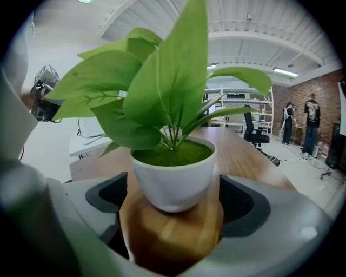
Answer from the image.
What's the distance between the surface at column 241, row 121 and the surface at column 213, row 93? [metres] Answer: 2.169 metres.
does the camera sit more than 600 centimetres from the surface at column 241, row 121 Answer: No.
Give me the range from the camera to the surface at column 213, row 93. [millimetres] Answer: 2831 millimetres.
